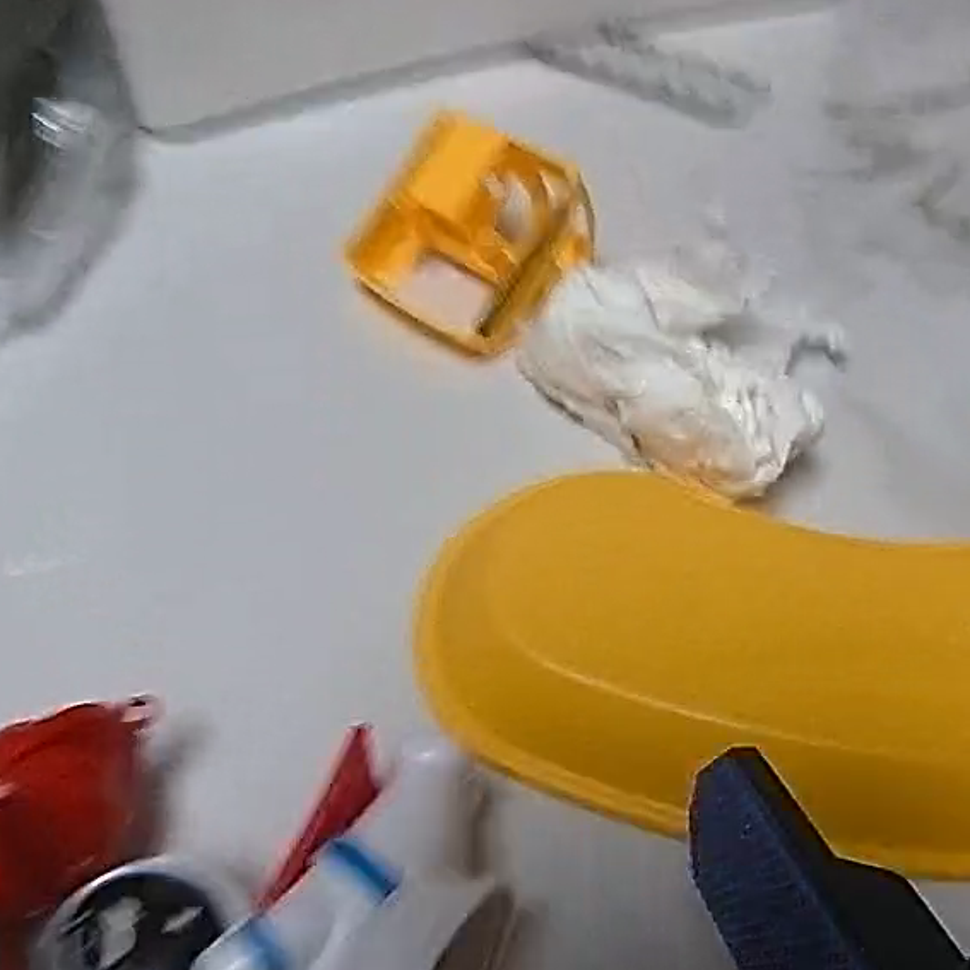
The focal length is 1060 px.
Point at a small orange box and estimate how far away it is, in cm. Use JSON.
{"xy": [469, 236], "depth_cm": 19.6}
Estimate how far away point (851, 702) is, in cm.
12.7
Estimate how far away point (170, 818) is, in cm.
14.8
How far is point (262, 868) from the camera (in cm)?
14.1
